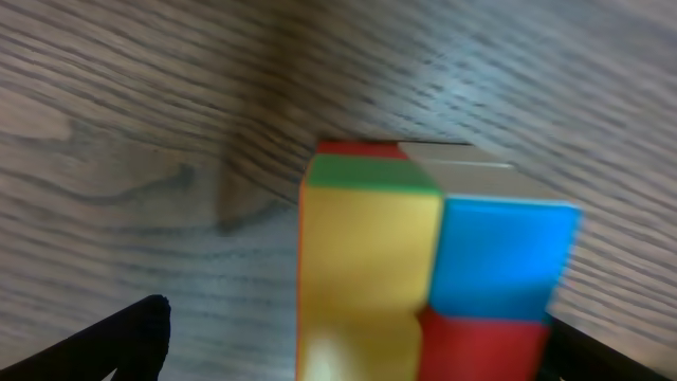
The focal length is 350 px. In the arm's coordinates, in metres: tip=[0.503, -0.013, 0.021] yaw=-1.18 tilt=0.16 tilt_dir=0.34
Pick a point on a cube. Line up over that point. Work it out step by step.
Cube: at (424, 264)
Spot straight below the gripper: (336, 265)
Gap right in the picture: about 0.016 m
Gap up in the picture: about 0.029 m
Picture right, in the arm's axes = (cos(yaw), sin(yaw)) = (cos(-1.18), sin(-1.18)) = (0.381, -0.925)
Picture up, in the arm's axes = (-sin(yaw), cos(yaw)) = (0.925, 0.381)
Move = gap right * picture right + gap up * picture up = 0.016 * (0.381, -0.925) + 0.029 * (0.925, 0.381) = (0.033, -0.004) m
New position = tip + move = (0.503, -0.013) + (0.033, -0.004) = (0.536, -0.017) m
Length of the move = sqrt(0.033^2 + (-0.004)^2) = 0.033 m
Lined up before moving (within 0.02 m)? 0.033 >= 0.02, so no
